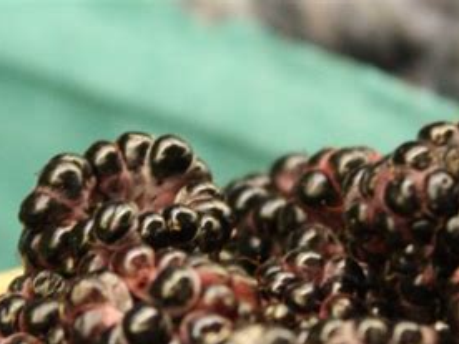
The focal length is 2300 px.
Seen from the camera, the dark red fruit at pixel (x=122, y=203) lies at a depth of 9 in.
